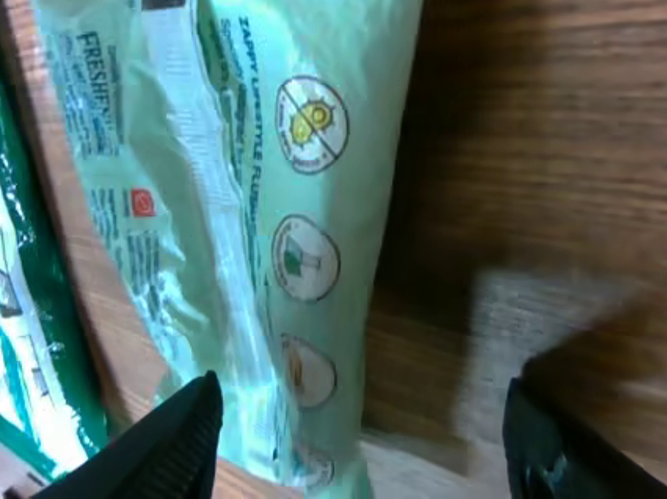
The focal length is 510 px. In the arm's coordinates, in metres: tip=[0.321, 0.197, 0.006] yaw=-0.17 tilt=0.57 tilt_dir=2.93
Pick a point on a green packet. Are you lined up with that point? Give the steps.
Green packet: pixel (229, 46)
Where the gripper would land: (361, 402)
Error right in the image ≈ -0.016 m
Error up in the image ≈ 0.063 m
Image right, in the arm's axes = (cos(yaw), sin(yaw)) = (cos(-0.17), sin(-0.17)) = (0.986, -0.169)
Image up, in the arm's axes = (-sin(yaw), cos(yaw)) = (0.169, 0.986)
Move = error right × image right + error up × image up = -0.016 × (0.986, -0.169) + 0.063 × (0.169, 0.986) = (-0.005, 0.065) m
Goal = tip + move = (0.321, 0.197) + (-0.005, 0.065) = (0.316, 0.262) m
Distance to move = √((-0.005)² + 0.065²) = 0.065 m
Lined up (within 0.02 m)? 0.065 ≥ 0.02, so no
